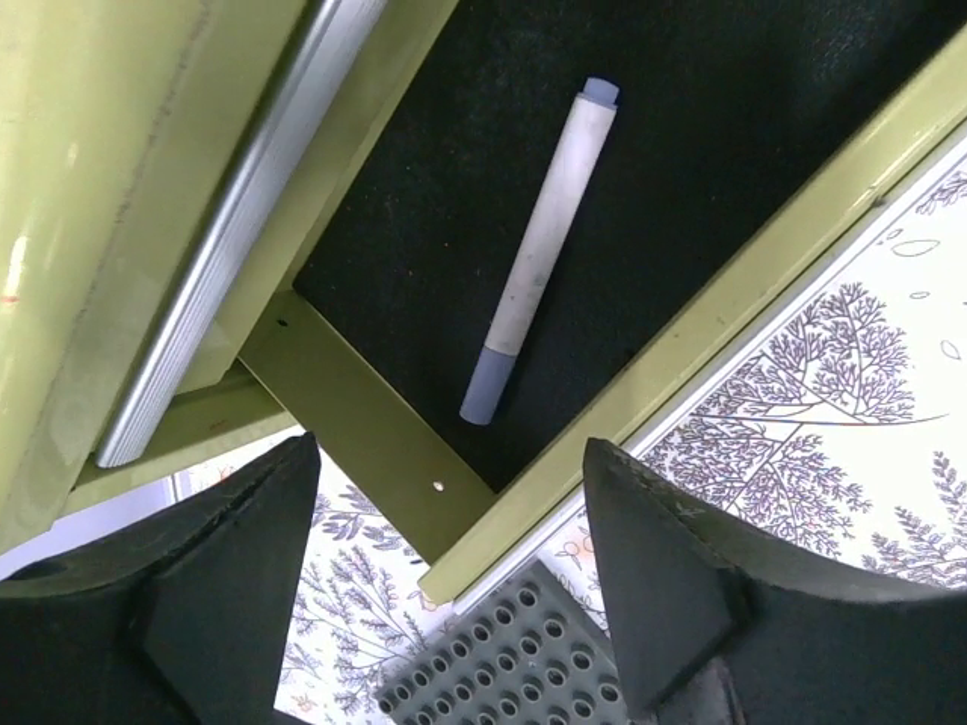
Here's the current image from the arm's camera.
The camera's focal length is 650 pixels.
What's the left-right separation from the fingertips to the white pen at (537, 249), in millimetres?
right 28mm
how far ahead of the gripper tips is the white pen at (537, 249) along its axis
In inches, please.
3.5in
